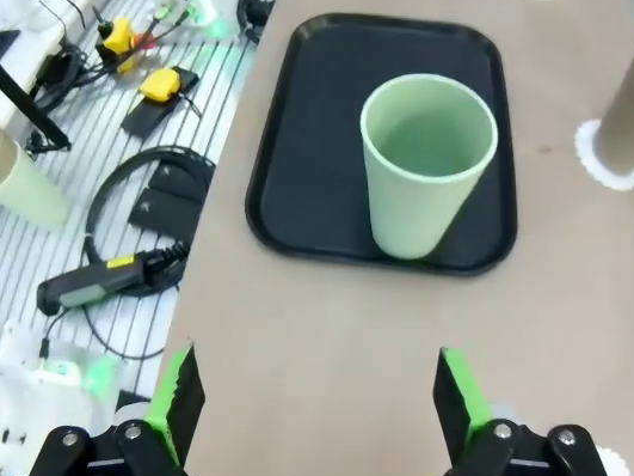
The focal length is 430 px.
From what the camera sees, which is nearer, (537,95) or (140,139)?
(537,95)

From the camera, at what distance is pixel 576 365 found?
1.114 ft

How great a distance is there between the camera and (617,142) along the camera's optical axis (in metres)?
0.375

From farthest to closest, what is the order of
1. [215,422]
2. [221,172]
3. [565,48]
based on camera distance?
[565,48]
[221,172]
[215,422]

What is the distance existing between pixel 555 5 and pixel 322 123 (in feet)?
1.435

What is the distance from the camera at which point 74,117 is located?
0.705 metres

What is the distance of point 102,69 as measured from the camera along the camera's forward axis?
2.308 ft

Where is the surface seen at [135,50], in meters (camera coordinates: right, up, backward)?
(-0.331, 0.343, -0.698)

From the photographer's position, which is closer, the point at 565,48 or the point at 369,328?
the point at 369,328

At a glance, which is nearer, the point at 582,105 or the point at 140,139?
the point at 582,105

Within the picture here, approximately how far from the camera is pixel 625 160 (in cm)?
38.5

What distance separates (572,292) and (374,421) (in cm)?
22.3

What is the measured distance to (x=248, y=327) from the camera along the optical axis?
0.382 m

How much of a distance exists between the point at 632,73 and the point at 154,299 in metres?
0.621

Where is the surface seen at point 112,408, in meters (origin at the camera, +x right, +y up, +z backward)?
(-0.260, -0.218, -0.485)

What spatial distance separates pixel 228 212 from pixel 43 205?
346 mm

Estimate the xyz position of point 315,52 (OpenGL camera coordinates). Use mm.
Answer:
(-1, 232, -510)

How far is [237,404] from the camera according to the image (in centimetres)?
35.5

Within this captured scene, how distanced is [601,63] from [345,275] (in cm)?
46.9

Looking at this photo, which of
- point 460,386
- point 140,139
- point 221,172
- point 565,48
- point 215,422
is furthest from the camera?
point 140,139

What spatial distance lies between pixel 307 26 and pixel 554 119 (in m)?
0.329

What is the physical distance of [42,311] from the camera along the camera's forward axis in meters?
0.513

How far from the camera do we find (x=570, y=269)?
0.376 metres
